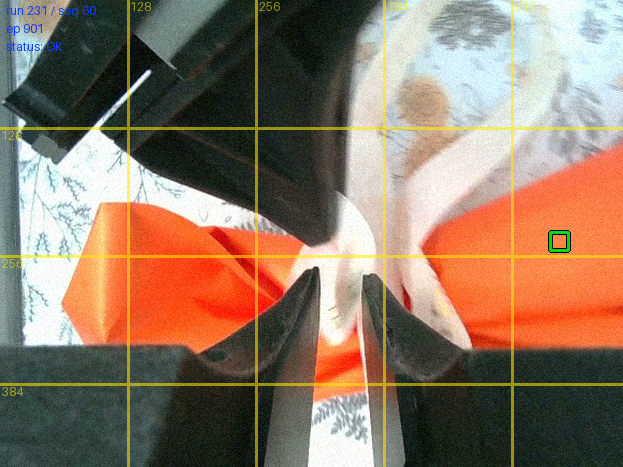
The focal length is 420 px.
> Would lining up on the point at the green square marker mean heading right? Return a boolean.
true
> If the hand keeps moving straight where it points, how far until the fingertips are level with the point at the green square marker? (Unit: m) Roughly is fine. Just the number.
0.03
